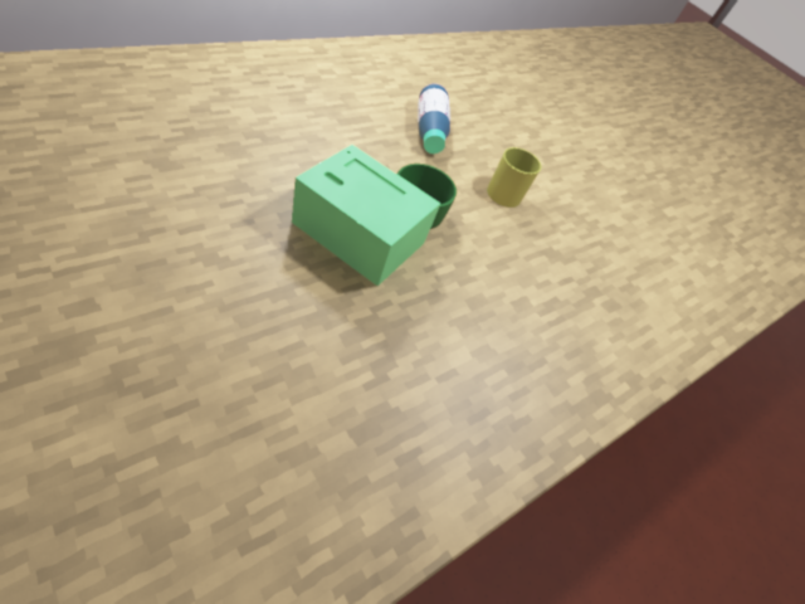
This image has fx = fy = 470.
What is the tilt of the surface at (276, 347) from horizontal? approx. 0°
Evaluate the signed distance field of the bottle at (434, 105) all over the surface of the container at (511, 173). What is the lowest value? approx. 7.7 cm
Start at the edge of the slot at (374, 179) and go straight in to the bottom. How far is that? approx. 0.3 cm
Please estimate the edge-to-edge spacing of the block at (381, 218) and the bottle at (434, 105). approx. 13.8 cm
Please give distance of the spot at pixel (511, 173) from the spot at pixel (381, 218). approx. 22.1 cm
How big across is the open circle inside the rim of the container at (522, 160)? approx. 5.0 cm
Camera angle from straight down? approx. 39°
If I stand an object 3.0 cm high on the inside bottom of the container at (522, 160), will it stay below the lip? yes
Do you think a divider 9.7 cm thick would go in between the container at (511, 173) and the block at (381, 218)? yes
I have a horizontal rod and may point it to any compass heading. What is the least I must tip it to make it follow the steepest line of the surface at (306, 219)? approx. 90°
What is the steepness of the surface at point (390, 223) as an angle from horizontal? approx. 0°
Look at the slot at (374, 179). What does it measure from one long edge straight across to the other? approx. 2.1 cm
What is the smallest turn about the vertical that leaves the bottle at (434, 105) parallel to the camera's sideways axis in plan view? approx. 88°
